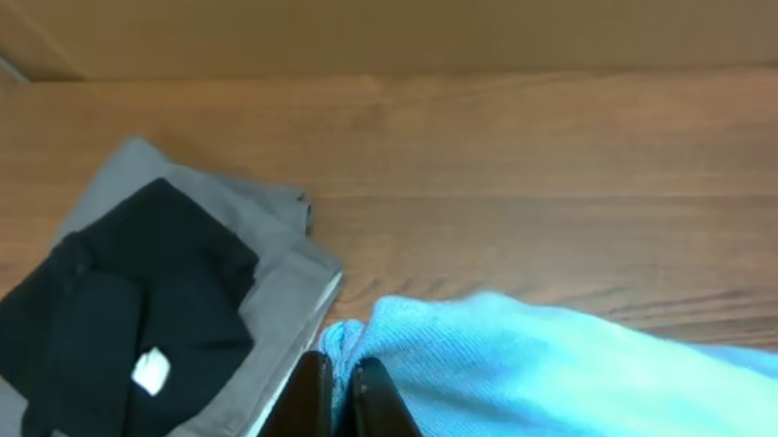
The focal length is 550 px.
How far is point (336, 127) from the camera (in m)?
0.63
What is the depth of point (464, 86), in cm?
63.0
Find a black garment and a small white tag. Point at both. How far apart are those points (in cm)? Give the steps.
Black garment: pixel (137, 285), depth: about 43.0 cm
Small white tag: pixel (152, 365), depth: about 43.2 cm
Difference across the image: about 6.4 cm
Depth difference = 43.2 - 43.0 = 0.2 cm
Total distance = sqrt(difference across the image^2 + depth difference^2) = sqrt(6.4^2 + 0.2^2) = 6.4 cm
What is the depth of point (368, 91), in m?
0.65
